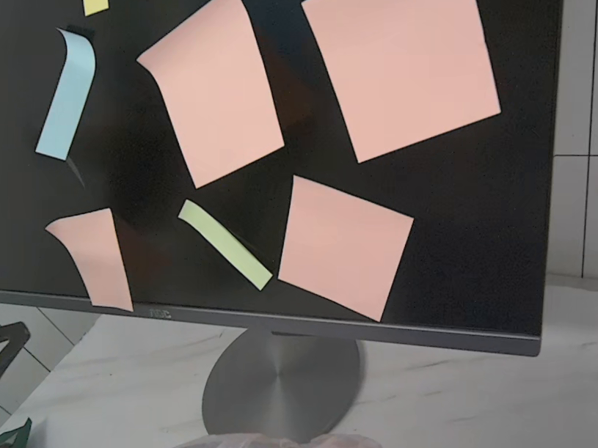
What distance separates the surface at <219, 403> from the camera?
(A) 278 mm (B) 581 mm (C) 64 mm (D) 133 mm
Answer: B
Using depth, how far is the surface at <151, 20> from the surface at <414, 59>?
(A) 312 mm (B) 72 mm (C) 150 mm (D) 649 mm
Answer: C
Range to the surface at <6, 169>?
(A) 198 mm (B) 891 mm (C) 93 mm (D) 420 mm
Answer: D
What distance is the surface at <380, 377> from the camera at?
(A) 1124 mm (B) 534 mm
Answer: B
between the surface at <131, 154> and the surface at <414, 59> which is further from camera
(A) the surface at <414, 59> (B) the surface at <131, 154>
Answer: B
